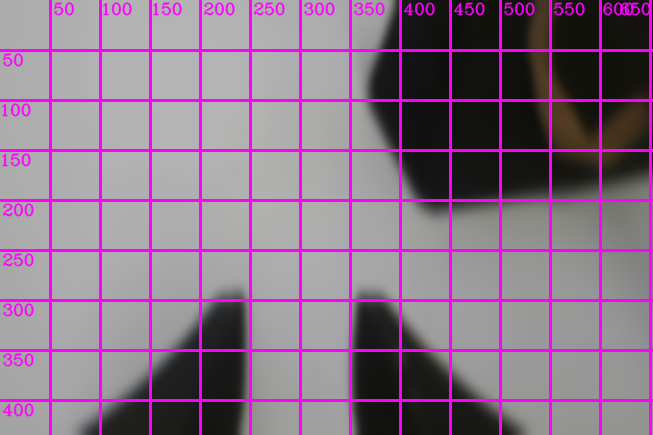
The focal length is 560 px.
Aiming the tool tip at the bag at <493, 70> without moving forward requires 13.3 centimetres to the right and 1.0 centimetres up.
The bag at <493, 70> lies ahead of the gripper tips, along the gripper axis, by 27.8 centimetres.
